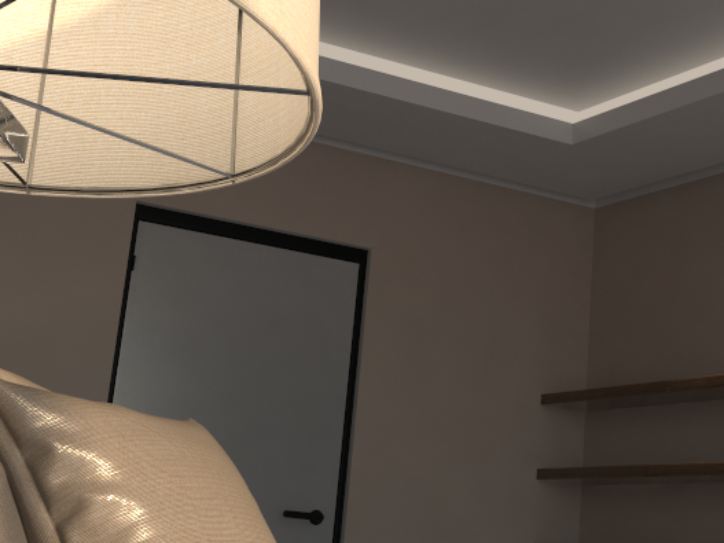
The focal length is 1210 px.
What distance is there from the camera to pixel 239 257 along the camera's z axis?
4932 millimetres

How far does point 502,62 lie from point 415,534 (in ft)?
6.33

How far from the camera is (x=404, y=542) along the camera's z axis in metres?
4.92

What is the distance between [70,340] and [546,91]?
6.80 ft

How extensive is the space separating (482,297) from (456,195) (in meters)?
0.46

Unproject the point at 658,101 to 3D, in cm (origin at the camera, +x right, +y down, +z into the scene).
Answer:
(111, -64, 446)

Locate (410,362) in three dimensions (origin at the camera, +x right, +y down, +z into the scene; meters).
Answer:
(0.20, 0.38, 5.08)

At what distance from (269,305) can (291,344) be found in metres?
0.18

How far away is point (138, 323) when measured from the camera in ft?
15.5

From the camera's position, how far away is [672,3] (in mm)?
3982

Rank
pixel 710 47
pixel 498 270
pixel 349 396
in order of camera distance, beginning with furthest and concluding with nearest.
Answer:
pixel 498 270
pixel 349 396
pixel 710 47

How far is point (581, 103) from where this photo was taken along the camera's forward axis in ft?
16.0

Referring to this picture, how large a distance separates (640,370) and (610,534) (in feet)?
2.32

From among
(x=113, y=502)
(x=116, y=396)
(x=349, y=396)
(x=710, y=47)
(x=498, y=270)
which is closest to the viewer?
(x=113, y=502)

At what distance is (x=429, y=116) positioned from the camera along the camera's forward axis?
15.4 feet

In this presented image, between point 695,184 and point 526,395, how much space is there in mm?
1165

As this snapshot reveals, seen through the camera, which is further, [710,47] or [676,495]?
[676,495]

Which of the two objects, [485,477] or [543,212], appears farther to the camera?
[543,212]

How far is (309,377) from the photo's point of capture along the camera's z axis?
495 centimetres

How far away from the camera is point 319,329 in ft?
16.4

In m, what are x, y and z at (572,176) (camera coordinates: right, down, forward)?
(0.91, -0.41, 5.21)

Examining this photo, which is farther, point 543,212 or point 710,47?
point 543,212

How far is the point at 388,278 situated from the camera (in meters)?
5.12
